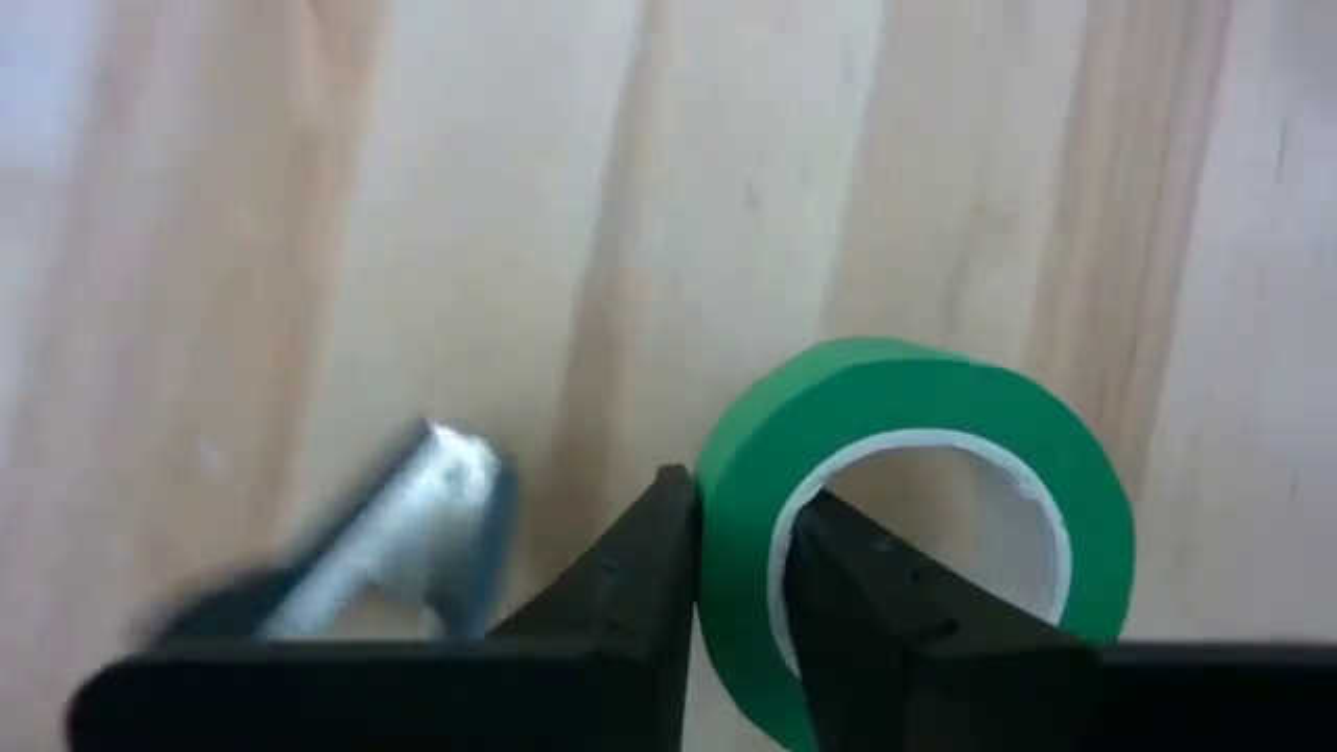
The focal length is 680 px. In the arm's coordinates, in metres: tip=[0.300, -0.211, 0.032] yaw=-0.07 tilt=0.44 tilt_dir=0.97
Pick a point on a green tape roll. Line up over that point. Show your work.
Green tape roll: at (918, 491)
Where the gripper would land: (737, 500)
Offset right in the picture ≈ 0.055 m
Offset up in the picture ≈ -0.005 m
Picture right, in the arm's axes = (cos(yaw), sin(yaw)) = (cos(-0.07), sin(-0.07)) = (0.998, -0.070)
Picture up, in the arm's axes = (-sin(yaw), cos(yaw)) = (0.070, 0.998)
Move = offset right · picture right + offset up · picture up = 0.055 · (0.998, -0.070) + (-0.005) · (0.070, 0.998) = (0.055, -0.009) m
Goal = tip + move = (0.300, -0.211) + (0.055, -0.009) = (0.355, -0.220) m
Length of the move = √(0.055² + (-0.009)²) = 0.056 m
Lined up already (within 0.02 m)? 0.056 ≥ 0.02, so no
